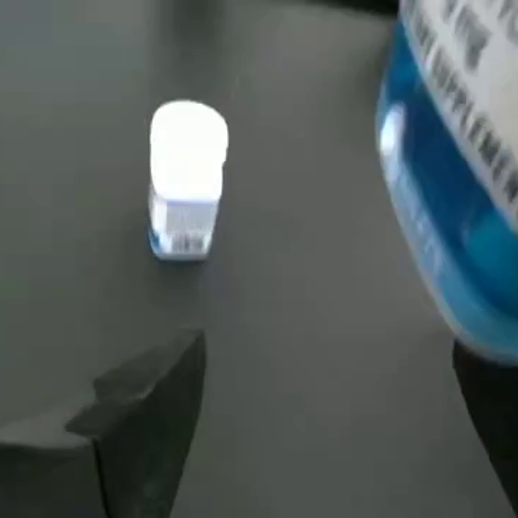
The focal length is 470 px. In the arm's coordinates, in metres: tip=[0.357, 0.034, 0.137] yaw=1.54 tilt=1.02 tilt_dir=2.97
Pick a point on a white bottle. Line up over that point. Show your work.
White bottle: pixel (187, 123)
Going straight down, the gripper lands at: (237, 480)
Gap right in the picture ≈ -0.049 m
Gap up in the picture ≈ 0.153 m
Picture right, in the arm's axes = (cos(yaw), sin(yaw)) = (cos(1.54), sin(1.54)) = (0.031, 1.000)
Picture up, in the arm's axes = (-sin(yaw), cos(yaw)) = (-1.000, 0.031)
Move = gap right × picture right + gap up × picture up = -0.049 × (0.031, 1.000) + 0.153 × (-1.000, 0.031) = (-0.155, -0.044) m
New position = tip + move = (0.357, 0.034) + (-0.155, -0.044) = (0.202, -0.010) m
Length of the move = √((-0.155)² + (-0.044)²) = 0.161 m
Lined up to begin with (within 0.02 m)? 0.161 ≥ 0.02, so no
